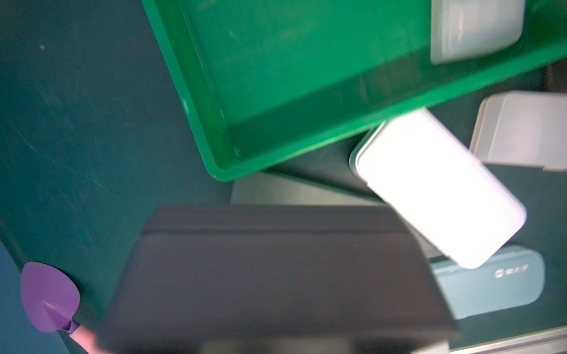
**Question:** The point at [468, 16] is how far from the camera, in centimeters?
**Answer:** 18.2 centimeters.

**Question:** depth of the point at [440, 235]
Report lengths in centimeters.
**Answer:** The depth is 23.6 centimeters.

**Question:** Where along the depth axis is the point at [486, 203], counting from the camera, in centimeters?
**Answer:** The depth is 22.7 centimeters.

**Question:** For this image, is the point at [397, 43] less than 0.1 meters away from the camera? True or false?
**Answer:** False.

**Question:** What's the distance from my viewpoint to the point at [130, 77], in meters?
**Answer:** Depth: 0.236 meters.

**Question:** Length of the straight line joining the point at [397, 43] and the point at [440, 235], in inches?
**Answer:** Roughly 8.3 inches in a straight line.

